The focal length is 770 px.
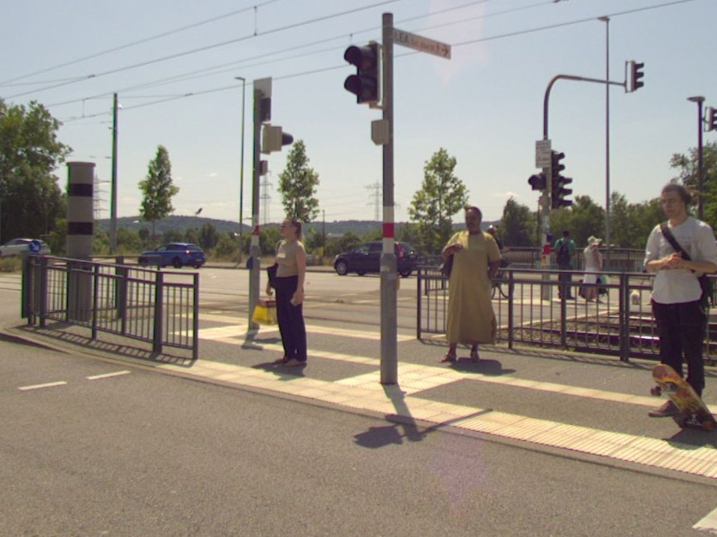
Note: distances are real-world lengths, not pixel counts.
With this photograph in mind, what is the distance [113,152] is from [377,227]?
5491 centimetres

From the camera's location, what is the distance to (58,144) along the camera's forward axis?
69.6 meters

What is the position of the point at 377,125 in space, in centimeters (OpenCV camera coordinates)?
(18, -132, 723)

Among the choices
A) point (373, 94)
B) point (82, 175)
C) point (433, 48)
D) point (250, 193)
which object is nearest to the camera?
point (373, 94)

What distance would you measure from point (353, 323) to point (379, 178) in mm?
5120

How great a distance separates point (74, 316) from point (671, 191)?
9.50 metres

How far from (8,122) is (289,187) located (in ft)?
106

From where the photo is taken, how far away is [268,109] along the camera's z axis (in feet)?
37.1

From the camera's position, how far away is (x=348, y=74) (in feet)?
23.3

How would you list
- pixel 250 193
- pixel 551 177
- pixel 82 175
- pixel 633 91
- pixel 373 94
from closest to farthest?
pixel 373 94 < pixel 250 193 < pixel 82 175 < pixel 551 177 < pixel 633 91

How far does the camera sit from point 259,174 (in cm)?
1131

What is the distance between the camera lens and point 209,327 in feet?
36.7

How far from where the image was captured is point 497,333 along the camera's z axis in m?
8.55

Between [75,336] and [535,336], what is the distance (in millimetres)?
6309

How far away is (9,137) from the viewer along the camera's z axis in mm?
66437

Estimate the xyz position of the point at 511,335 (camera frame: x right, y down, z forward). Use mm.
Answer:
(1850, 777, 9286)

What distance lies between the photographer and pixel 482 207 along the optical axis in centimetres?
857

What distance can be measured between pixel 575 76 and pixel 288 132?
10.5m

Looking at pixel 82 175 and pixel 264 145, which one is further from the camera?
pixel 82 175

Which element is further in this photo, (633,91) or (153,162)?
(153,162)

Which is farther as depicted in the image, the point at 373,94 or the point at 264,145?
the point at 264,145

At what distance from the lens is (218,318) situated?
1261cm

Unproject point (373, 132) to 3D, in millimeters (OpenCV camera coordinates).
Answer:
(144, -1269, 7280)
